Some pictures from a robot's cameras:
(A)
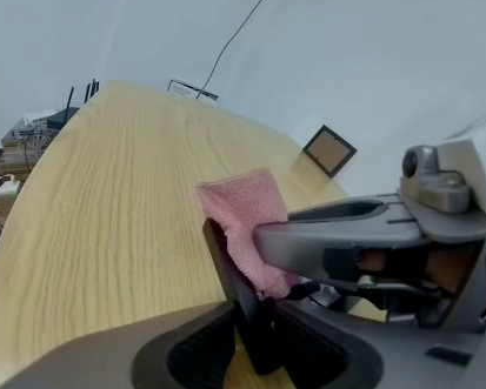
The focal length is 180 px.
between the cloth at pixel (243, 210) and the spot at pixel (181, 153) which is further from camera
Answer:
The spot at pixel (181, 153).
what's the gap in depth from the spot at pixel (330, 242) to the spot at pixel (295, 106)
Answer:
~22.5 inches.
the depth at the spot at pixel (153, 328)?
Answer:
~2.3 inches.
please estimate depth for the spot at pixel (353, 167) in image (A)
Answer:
~18.2 inches.
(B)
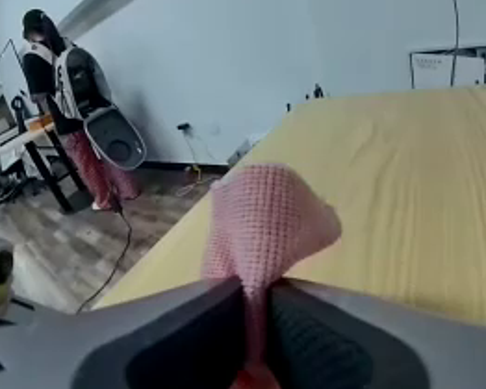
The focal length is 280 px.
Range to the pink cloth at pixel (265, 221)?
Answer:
~4.2 inches.
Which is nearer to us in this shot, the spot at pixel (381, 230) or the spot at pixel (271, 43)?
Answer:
The spot at pixel (381, 230).
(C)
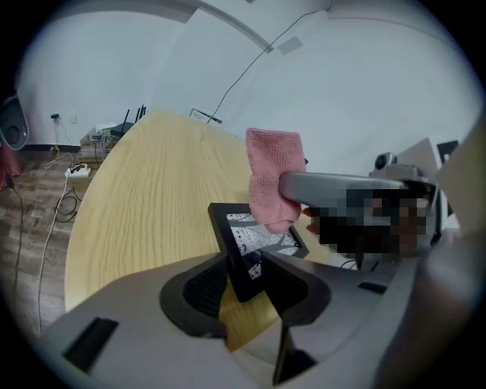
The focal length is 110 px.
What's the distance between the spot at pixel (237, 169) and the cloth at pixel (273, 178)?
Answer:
~7.3 inches.
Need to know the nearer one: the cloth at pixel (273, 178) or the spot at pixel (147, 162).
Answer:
The cloth at pixel (273, 178).
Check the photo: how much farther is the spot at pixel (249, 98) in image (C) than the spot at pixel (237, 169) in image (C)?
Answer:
~20.5 inches.
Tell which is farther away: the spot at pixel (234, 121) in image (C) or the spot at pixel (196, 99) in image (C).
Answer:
The spot at pixel (234, 121) in image (C).
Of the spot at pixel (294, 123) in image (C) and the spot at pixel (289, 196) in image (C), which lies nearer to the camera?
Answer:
The spot at pixel (289, 196) in image (C).
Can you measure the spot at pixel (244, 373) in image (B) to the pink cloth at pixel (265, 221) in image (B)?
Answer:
~2.5 inches.
